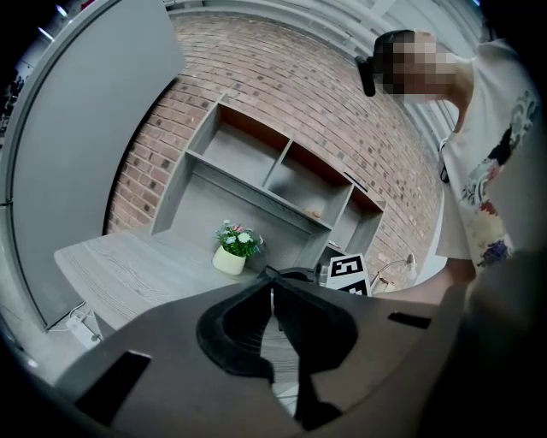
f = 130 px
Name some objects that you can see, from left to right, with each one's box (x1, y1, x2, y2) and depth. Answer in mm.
gray wooden shelf: [151, 98, 382, 269], 518 mm
potted flower plant: [212, 220, 263, 275], 457 mm

